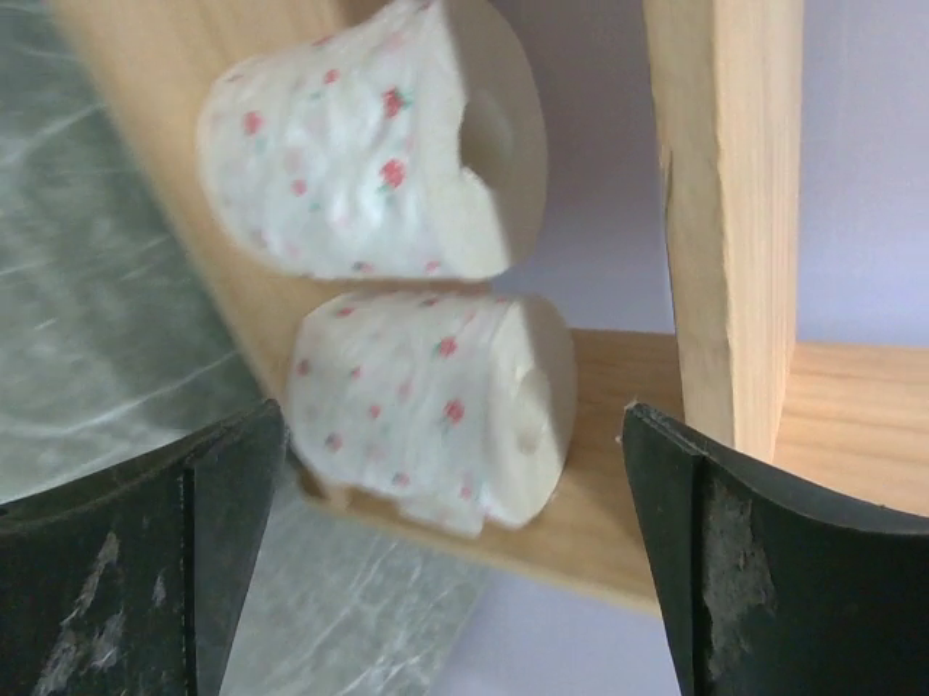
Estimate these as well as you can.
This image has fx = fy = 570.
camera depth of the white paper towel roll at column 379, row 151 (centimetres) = 19.6
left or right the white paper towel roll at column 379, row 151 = left
